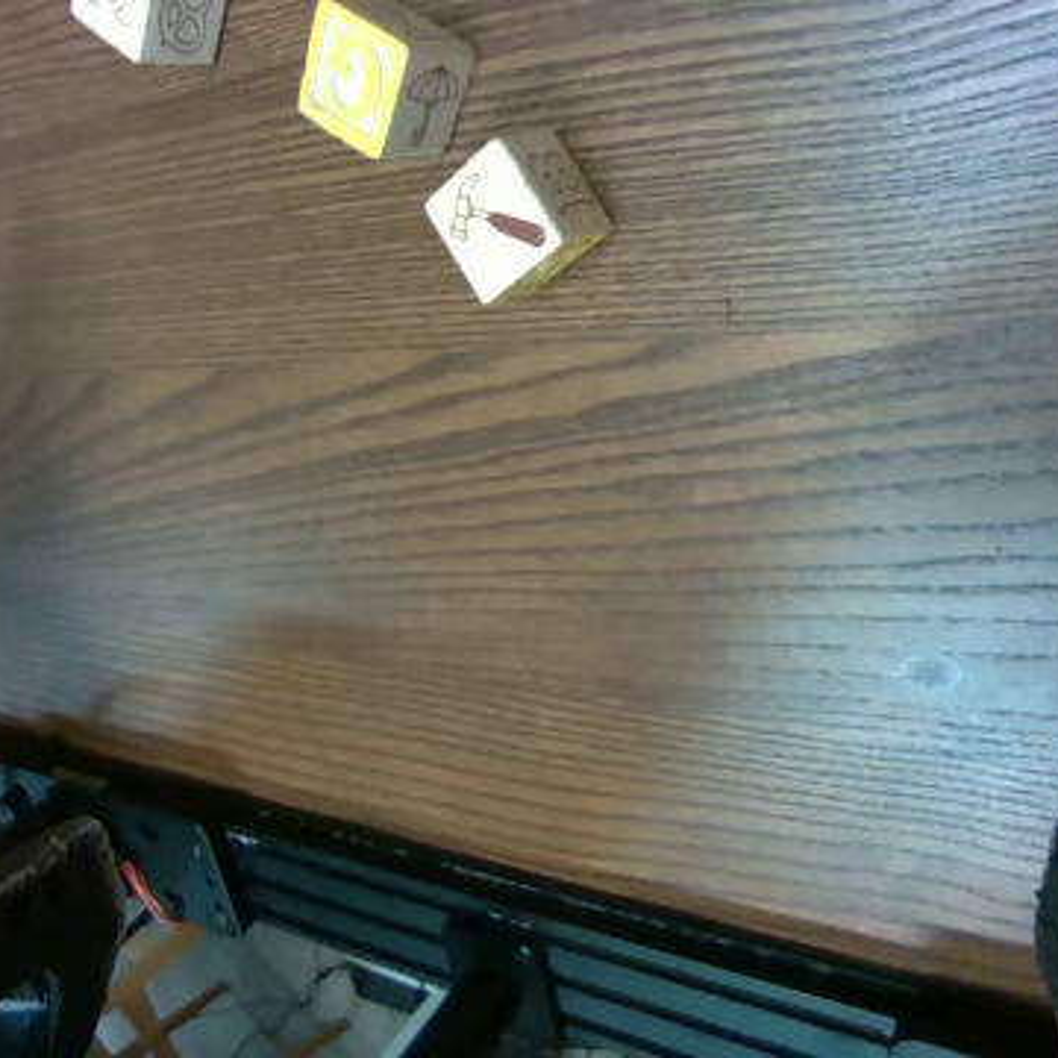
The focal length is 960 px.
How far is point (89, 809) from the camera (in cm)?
48.4
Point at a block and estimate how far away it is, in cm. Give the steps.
Position in the image: (389, 69)
Edge pixels: (308, 64), (464, 96)
Apparent span = sqrt((464 - 308)^2 + (96 - 64)^2) = 159 px
Actual span: about 4.0 cm
Distance = focal length * actual span / apparent span = 960 * 4.0 / 159 = 24.2 cm
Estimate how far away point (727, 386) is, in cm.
25.5
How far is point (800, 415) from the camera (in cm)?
24.8
